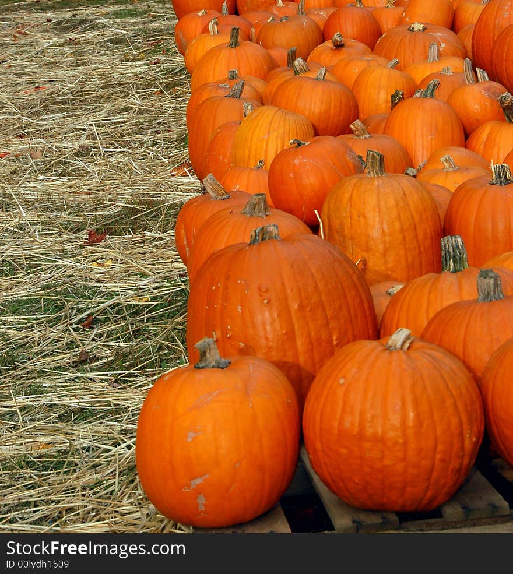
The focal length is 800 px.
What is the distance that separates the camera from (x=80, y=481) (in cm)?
277

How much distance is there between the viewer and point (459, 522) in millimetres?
2268

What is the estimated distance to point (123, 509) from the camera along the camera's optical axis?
8.45ft

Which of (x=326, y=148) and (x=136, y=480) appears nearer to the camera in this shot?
(x=136, y=480)

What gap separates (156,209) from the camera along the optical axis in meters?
5.45

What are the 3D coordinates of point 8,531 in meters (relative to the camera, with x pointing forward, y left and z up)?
(2.53, 0.79, -0.78)

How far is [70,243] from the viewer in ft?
16.4

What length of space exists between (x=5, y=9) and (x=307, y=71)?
867 cm

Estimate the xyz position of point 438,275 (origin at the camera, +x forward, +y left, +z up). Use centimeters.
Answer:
(279, -64, 4)

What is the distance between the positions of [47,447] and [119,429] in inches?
10.7

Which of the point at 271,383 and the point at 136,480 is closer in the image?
the point at 271,383

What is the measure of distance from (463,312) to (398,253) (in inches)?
31.8

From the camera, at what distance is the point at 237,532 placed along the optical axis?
2.28m

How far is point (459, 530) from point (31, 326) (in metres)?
2.47

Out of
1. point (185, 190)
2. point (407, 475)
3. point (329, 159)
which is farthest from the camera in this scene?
point (185, 190)

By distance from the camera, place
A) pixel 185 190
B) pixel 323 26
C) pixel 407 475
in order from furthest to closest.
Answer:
1. pixel 323 26
2. pixel 185 190
3. pixel 407 475

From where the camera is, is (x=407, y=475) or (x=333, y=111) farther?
(x=333, y=111)

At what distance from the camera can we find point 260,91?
547cm

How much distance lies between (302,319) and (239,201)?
1.09 m

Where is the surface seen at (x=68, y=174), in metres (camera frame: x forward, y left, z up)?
(6.24, 1.47, 0.88)

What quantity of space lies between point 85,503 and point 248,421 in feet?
2.44

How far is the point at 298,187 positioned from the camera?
3.67 m

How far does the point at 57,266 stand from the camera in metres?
4.64
